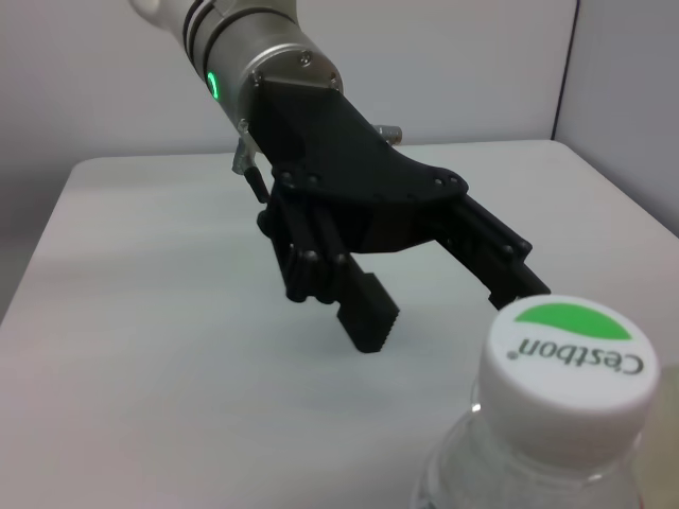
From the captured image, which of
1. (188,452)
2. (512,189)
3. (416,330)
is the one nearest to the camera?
(188,452)

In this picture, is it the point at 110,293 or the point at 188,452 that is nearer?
the point at 188,452

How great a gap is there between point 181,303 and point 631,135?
0.514 m

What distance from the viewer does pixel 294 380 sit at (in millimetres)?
443

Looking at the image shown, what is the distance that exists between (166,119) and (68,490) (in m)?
0.491

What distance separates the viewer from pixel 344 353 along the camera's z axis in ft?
1.534

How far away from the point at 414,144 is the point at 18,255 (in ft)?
1.705

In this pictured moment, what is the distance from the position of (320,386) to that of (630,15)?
0.532 metres

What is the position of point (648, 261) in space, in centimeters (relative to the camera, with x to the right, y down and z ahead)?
(27.5, 0.5, 58.9)

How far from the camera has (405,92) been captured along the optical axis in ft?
2.607

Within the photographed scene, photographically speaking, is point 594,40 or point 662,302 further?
point 594,40

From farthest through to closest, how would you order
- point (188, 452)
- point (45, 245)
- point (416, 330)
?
point (45, 245) > point (416, 330) > point (188, 452)

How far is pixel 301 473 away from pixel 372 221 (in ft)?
0.622

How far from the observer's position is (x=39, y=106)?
2.363 feet

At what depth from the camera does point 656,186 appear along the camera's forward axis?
680mm

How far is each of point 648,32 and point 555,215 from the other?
210 millimetres

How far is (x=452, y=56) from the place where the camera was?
780 millimetres

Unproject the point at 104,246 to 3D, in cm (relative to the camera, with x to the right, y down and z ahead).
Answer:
(-22.0, -0.8, 58.8)

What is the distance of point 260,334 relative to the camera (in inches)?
19.07

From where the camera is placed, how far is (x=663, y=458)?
36.0 centimetres

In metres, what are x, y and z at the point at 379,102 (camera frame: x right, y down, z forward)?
(0.040, -0.190, 0.795)

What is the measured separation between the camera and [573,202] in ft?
2.261

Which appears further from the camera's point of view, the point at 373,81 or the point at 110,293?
the point at 373,81
